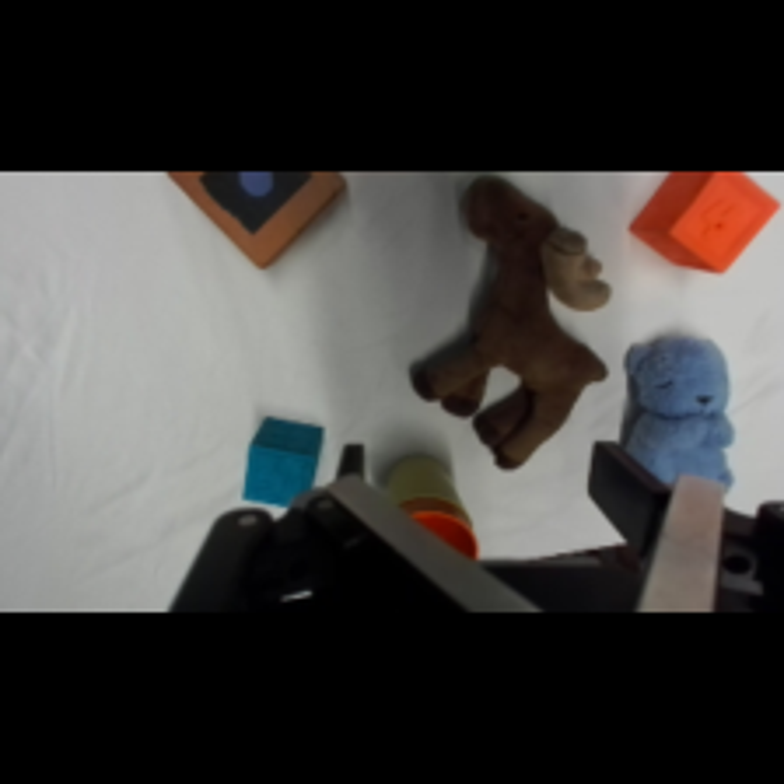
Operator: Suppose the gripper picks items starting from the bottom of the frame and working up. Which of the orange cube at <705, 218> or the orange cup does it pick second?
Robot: the orange cube
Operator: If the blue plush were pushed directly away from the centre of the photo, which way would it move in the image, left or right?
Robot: right
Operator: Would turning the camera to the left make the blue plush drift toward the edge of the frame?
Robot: yes
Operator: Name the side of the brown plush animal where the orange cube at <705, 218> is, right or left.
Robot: right
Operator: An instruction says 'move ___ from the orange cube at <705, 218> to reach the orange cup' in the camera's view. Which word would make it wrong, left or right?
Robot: right
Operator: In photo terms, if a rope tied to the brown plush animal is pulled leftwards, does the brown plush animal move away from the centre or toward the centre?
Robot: toward the centre
